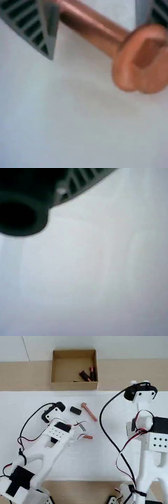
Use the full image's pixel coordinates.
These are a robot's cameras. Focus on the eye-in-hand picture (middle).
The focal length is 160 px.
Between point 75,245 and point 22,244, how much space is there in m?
0.079

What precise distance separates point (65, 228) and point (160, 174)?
0.153 meters

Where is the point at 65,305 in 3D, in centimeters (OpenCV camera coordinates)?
(-3.0, 8.4, 25.5)

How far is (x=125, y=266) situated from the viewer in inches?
9.53

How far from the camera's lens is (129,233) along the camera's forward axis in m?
0.234

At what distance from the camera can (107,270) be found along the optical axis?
0.244 meters

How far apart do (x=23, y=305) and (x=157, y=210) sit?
25.0cm

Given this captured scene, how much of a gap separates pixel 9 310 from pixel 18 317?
17 mm

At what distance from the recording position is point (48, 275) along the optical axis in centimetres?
24.8

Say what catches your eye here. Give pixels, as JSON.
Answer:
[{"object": "black sleeve", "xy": [14, 213]}]

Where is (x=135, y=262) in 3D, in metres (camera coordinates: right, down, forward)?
(0.078, 0.016, 0.241)

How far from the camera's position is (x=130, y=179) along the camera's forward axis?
22.2 cm

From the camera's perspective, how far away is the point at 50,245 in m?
0.240

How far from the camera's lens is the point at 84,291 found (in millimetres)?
250

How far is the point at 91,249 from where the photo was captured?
0.239m
